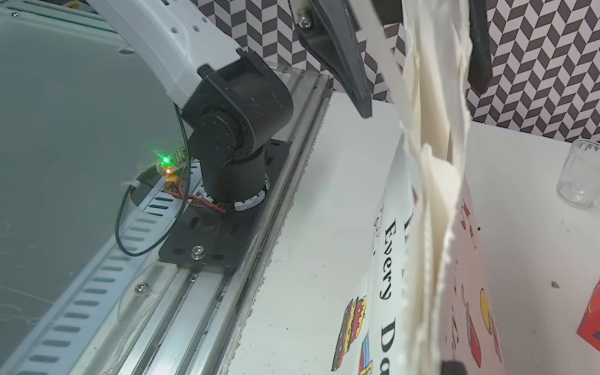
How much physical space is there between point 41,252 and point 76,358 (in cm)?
11.0

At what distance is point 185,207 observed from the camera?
1.465 ft

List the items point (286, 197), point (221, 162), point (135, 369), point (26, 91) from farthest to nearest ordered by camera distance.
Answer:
point (26, 91) > point (286, 197) > point (221, 162) > point (135, 369)

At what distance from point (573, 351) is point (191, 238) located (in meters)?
0.40

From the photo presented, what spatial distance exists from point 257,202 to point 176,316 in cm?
12.6

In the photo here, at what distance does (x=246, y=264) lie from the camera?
404 millimetres

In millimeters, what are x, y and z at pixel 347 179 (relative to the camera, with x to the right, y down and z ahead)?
(67, -9, 501)

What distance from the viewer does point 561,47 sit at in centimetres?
53.7

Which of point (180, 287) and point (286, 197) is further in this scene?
point (286, 197)

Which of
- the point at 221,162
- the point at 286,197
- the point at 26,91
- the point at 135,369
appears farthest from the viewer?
the point at 26,91

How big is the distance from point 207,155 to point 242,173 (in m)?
0.04

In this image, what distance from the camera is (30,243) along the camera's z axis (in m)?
0.42

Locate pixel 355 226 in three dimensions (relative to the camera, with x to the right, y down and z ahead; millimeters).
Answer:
(69, 43, 445)

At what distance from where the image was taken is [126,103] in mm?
580

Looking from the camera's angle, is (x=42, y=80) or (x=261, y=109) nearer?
(x=261, y=109)

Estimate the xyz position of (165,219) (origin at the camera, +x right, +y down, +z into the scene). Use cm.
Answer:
(-12.7, 2.9, 44.5)

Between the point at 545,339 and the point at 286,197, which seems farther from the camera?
the point at 286,197

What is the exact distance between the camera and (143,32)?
340 millimetres

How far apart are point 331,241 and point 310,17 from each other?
10.61 inches

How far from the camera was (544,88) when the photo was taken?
23.13 inches

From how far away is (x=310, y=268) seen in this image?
40.7 cm

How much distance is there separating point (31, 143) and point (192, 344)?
30.3cm

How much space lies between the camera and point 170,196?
1.522ft
